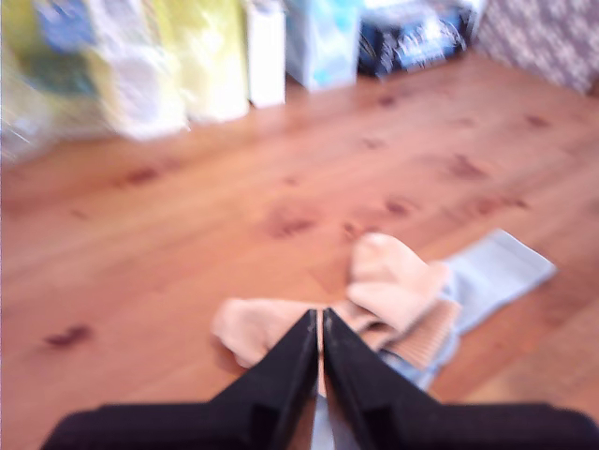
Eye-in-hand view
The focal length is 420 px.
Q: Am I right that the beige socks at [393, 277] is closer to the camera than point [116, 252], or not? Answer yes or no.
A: Yes.
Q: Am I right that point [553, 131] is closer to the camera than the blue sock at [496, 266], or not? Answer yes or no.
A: No.
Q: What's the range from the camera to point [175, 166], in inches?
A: Estimated at 22.2 in.
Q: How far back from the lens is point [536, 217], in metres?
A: Its depth is about 0.489 m.
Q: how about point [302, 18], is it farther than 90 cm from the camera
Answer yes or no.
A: No.
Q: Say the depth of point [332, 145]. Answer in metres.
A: Roughly 0.604 m from the viewpoint.
